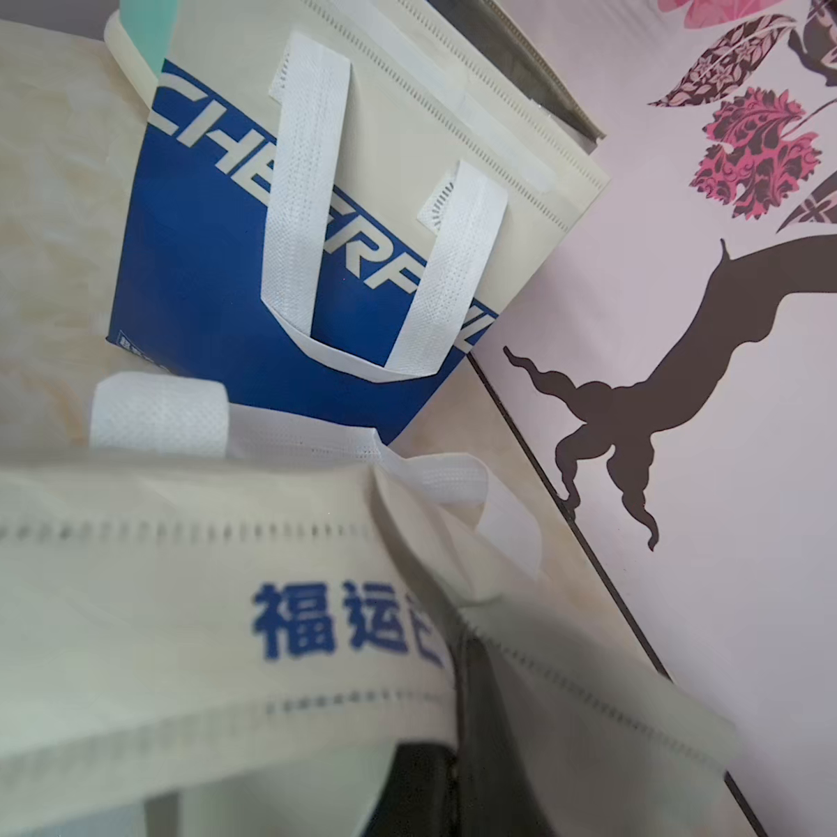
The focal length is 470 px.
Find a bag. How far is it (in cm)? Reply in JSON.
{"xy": [344, 222], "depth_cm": 23.9}
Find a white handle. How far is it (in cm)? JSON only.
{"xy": [311, 91], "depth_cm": 19.7}
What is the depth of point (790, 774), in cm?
45.7
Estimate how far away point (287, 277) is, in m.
0.220
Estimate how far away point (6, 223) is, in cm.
33.3
